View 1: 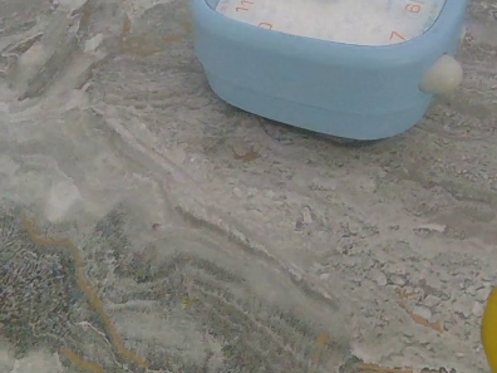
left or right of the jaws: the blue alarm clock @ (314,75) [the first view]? right
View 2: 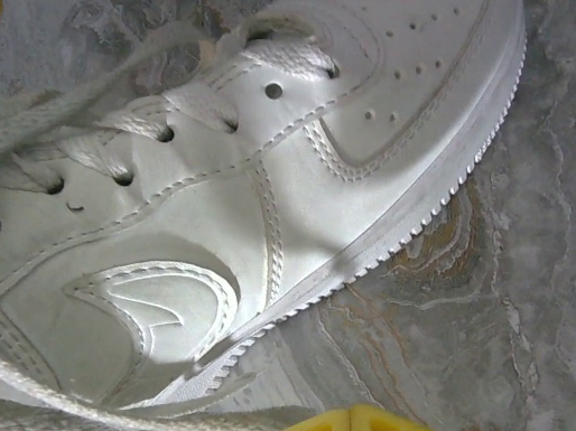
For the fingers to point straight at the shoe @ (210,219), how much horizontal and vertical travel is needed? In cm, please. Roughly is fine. left by 3 cm; up by 4 cm
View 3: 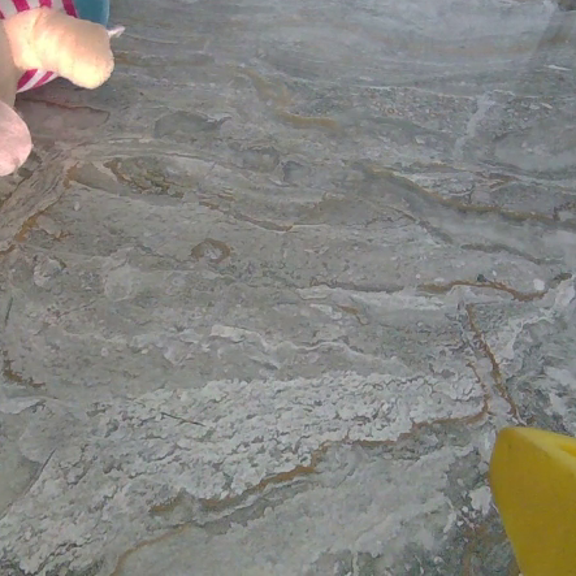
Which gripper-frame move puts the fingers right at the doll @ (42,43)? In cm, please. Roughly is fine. left by 8 cm; up by 7 cm; forward by 16 cm
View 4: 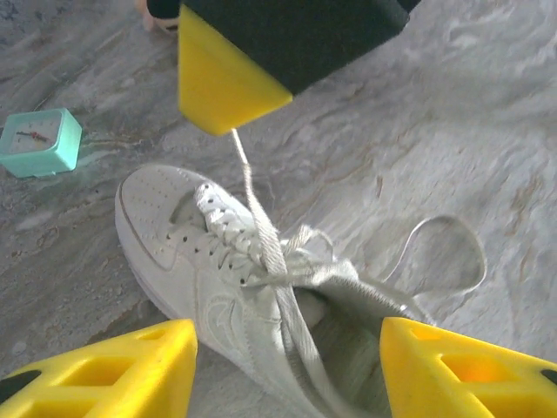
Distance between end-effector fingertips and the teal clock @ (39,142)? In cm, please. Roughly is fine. 35 cm
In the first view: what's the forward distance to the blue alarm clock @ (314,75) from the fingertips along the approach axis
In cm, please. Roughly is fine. 8 cm
